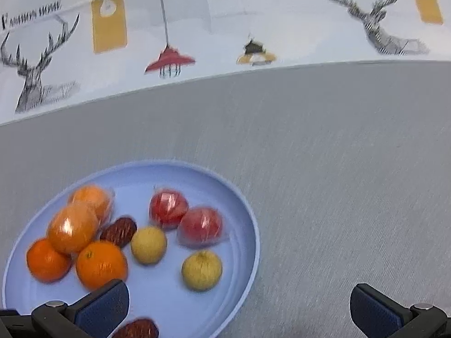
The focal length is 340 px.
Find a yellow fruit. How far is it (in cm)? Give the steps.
Location: (147, 241)
Edges: (148, 226), (148, 264)
Apparent size = 264 - 226 = 38 px
Physical size ≈ 2.8 cm
Depth = focal length × physical size / apparent size = 340 × 2.8 / 38 = 25.1 cm
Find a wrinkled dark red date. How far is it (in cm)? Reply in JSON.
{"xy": [137, 336], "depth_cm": 18.7}
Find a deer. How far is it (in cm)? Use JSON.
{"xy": [386, 43], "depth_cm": 52.4}
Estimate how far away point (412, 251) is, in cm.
23.7
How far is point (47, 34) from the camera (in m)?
0.50
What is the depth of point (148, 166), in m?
0.30
